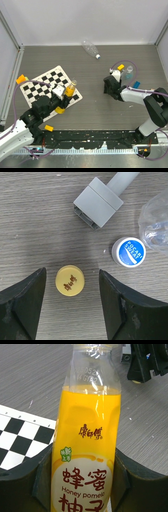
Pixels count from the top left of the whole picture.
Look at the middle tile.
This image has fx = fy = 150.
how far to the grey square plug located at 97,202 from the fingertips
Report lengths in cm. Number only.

7

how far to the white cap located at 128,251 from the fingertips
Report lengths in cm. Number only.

6

